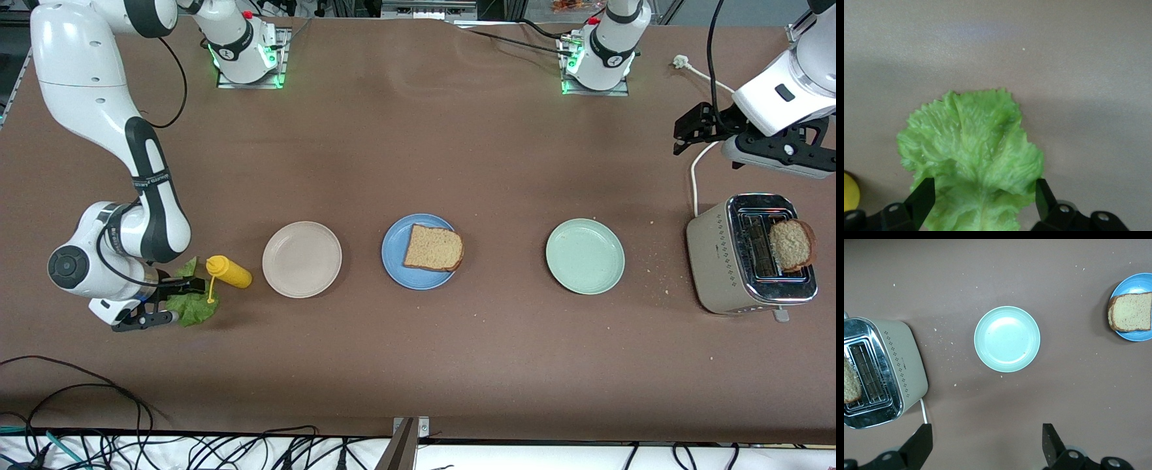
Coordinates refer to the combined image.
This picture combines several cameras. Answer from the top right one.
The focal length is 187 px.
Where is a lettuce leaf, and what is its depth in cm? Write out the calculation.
Location: (971, 156)
Endpoints: (901, 163), (1043, 158)
Span in pixels = √((1043 − 901)² + (163 − 158)²) = 142 px
True span ≈ 11.5 cm
Distance = focal length × true span ÷ span in pixels = 187 × 11.5 ÷ 142 = 15.1 cm
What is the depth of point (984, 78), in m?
0.148
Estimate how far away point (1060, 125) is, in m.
0.155
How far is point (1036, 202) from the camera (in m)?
0.146
